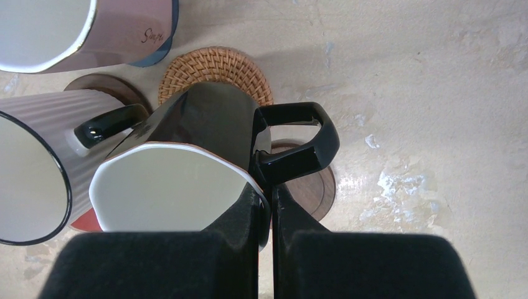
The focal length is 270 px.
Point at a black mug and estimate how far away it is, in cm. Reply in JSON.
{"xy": [173, 177], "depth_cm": 15.2}
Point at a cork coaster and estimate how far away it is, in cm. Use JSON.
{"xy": [213, 63], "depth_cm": 21.7}
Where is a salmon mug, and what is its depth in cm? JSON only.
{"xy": [63, 35], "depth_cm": 14.7}
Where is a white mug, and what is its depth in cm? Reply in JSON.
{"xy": [53, 152], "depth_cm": 14.6}
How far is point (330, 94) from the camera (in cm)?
22.5
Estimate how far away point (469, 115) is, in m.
0.222
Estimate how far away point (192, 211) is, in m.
0.158
